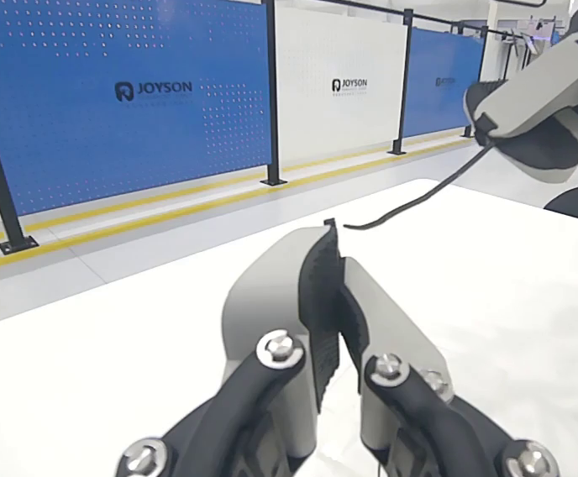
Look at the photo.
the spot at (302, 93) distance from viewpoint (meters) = 2.7
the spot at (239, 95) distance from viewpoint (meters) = 2.4
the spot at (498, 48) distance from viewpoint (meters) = 3.9
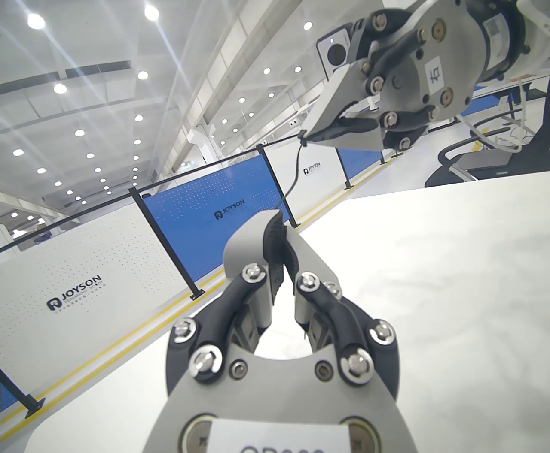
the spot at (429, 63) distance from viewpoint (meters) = 0.1
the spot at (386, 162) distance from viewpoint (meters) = 3.8
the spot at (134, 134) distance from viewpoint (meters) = 5.1
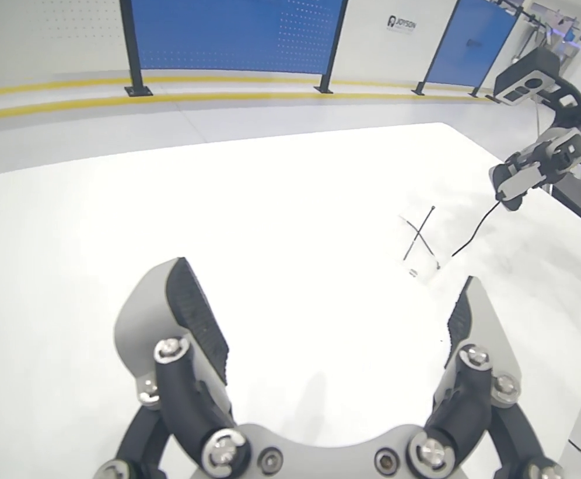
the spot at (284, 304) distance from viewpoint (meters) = 0.3
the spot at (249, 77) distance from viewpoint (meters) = 2.3
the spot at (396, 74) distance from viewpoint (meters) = 2.8
